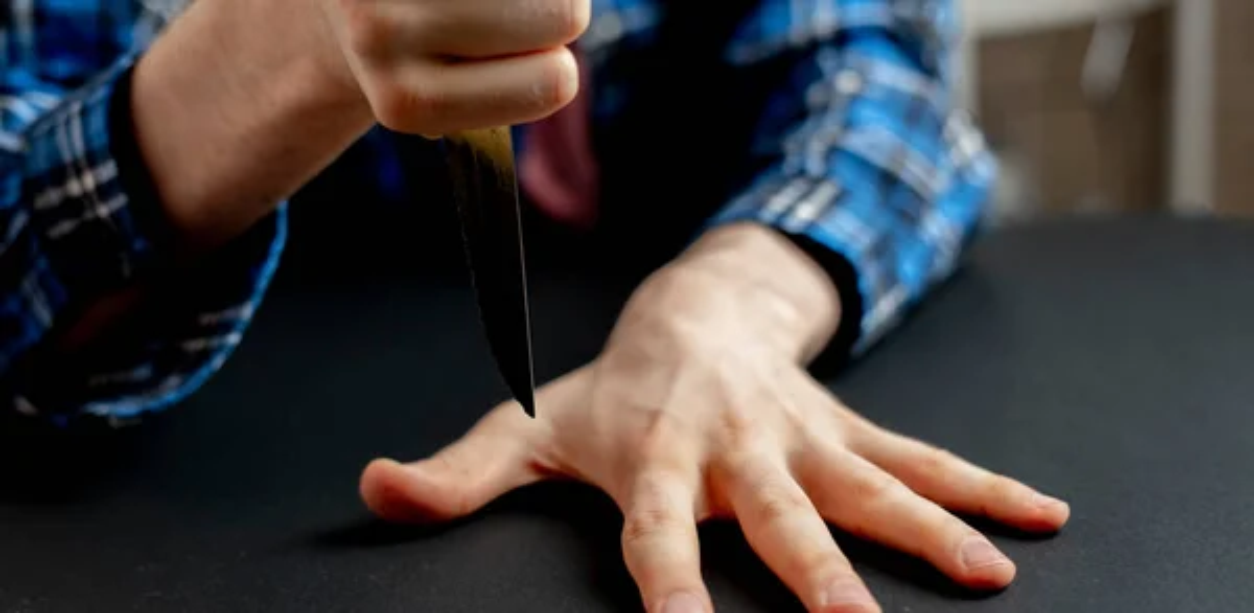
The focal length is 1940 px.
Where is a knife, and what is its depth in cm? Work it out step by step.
Location: (496, 250)
Opposite edges: (475, 130), (529, 415)
Apparent size = √((529 − 475)² + (415 − 130)²) = 290 px
Physical size ≈ 10.5 cm
Distance = focal length × physical size ÷ apparent size = 1940 × 10.5 ÷ 290 = 70.2 cm
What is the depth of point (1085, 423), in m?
0.849
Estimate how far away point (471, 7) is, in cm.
66.7
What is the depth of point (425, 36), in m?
0.670
